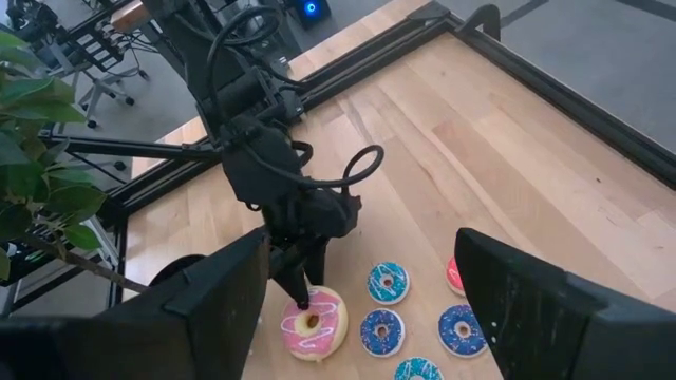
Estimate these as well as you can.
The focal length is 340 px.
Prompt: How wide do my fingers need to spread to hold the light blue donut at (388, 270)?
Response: 0.047 m

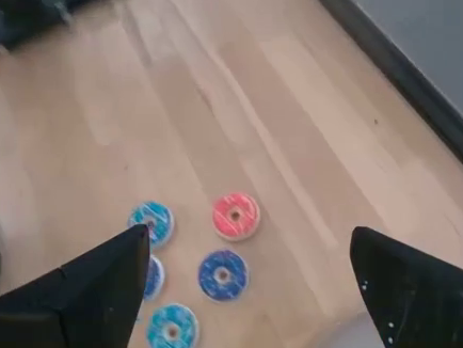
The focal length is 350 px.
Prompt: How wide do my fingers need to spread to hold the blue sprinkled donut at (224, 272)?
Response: 0.046 m

